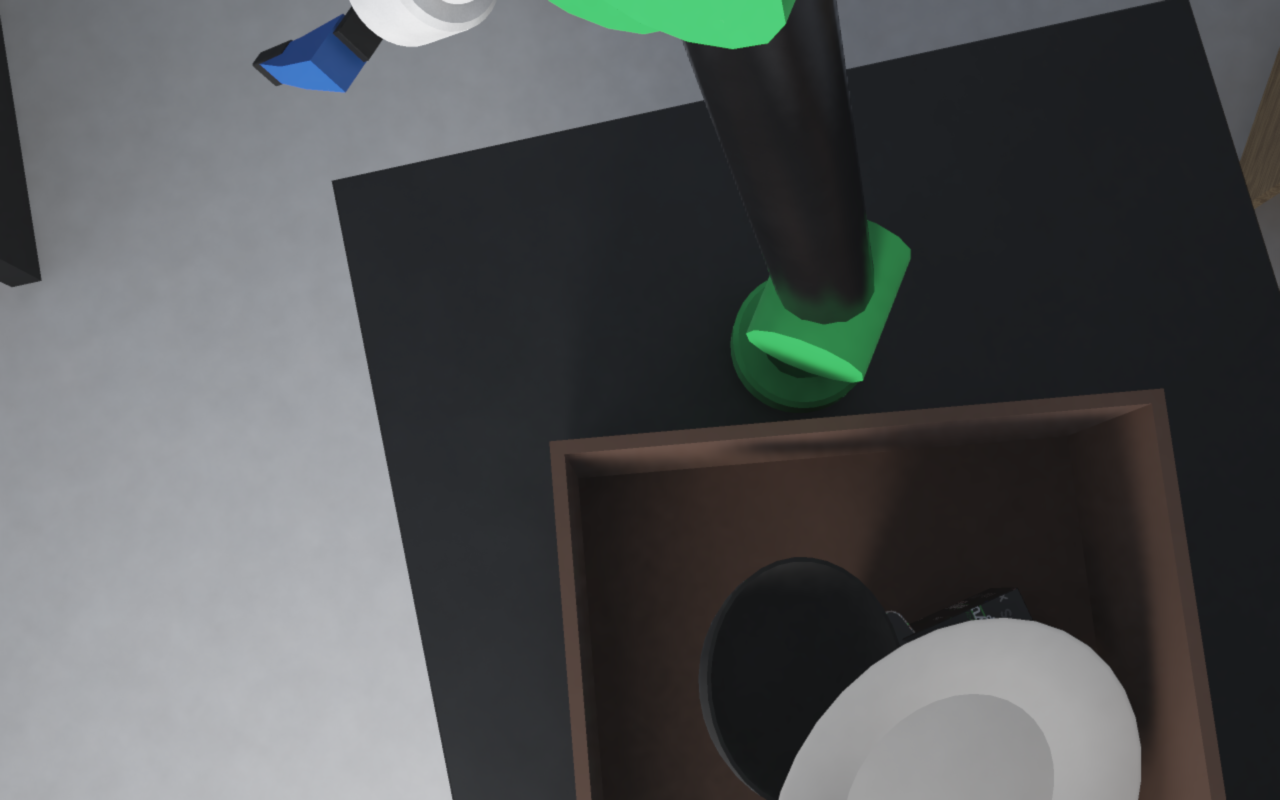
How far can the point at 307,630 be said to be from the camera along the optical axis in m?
1.777

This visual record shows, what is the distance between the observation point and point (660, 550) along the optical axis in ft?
3.200

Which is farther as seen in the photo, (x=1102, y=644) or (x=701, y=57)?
(x=1102, y=644)

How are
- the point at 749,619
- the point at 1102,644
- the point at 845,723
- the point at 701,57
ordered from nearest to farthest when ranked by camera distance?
the point at 701,57 → the point at 845,723 → the point at 749,619 → the point at 1102,644

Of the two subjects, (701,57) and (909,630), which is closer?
(701,57)

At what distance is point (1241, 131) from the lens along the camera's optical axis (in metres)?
1.884

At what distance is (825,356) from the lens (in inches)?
31.61

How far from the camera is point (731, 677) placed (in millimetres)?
841

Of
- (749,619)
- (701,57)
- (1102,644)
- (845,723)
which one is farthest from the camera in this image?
(1102,644)

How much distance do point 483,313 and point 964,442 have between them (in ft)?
1.270

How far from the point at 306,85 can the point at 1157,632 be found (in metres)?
0.636

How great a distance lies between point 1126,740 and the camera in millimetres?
832

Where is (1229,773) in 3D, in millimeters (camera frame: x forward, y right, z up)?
(951, 442, -280)

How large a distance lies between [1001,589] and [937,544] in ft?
0.215

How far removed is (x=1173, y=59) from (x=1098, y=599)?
44.6 cm

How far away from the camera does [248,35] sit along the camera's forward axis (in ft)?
6.280

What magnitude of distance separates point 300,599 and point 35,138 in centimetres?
79.9

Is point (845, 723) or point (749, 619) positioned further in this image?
point (749, 619)

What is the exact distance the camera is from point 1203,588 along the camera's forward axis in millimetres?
972

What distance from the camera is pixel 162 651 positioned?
1.774 m

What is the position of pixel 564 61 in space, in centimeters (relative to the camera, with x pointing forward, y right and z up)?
(190.6, -11.3, 50.8)

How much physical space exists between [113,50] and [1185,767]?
175.7 centimetres

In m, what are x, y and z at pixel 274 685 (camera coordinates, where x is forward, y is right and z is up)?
(1.766, -0.508, -0.397)
